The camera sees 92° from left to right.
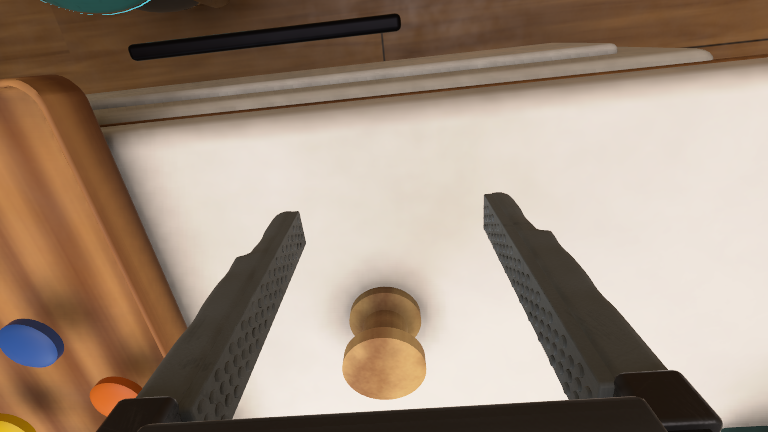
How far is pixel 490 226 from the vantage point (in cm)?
15.1

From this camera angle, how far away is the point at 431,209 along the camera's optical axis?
0.260 metres

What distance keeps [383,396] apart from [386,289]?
7.3 centimetres

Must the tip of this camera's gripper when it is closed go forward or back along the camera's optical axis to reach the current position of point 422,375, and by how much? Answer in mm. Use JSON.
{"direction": "forward", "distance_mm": 82}

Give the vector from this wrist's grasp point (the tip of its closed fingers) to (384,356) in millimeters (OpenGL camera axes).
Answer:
(-3, -89, -74)

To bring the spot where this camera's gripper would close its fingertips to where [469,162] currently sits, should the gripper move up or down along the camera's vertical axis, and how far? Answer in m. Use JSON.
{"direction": "up", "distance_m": 0.036}

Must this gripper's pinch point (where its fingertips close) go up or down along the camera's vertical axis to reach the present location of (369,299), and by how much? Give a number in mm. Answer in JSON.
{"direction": "down", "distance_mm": 61}

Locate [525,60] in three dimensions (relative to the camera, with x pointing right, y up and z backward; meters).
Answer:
(0.114, 0.125, -0.302)

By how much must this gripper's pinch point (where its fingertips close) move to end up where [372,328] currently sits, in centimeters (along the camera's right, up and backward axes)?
(-1.1, -7.3, -7.9)

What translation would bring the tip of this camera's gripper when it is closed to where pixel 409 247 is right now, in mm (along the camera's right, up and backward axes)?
(15, -21, -105)

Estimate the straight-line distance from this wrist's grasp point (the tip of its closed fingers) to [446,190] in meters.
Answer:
0.096

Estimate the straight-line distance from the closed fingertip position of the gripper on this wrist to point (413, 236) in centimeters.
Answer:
10.3

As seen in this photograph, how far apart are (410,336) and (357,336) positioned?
35 mm

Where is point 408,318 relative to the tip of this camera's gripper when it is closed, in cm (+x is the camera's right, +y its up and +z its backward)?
(1.5, -7.6, -11.6)

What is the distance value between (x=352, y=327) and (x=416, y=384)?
6.7 centimetres

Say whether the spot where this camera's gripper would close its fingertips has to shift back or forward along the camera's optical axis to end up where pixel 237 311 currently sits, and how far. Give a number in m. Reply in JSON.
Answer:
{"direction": "back", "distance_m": 0.064}

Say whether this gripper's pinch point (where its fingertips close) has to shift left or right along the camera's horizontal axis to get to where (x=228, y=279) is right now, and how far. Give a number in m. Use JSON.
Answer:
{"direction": "left", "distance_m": 0.053}

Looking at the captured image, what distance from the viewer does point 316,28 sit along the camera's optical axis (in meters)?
0.343

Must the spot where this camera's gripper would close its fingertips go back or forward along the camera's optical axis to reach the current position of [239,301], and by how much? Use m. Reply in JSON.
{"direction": "back", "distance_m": 0.059}

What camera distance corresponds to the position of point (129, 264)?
0.815 feet
